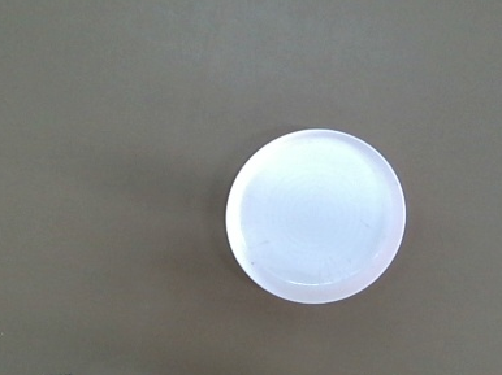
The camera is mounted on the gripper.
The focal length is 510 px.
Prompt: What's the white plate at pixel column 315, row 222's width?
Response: Approximately 184 millimeters.

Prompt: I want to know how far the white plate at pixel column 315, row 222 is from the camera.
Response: Approximately 534 millimeters.

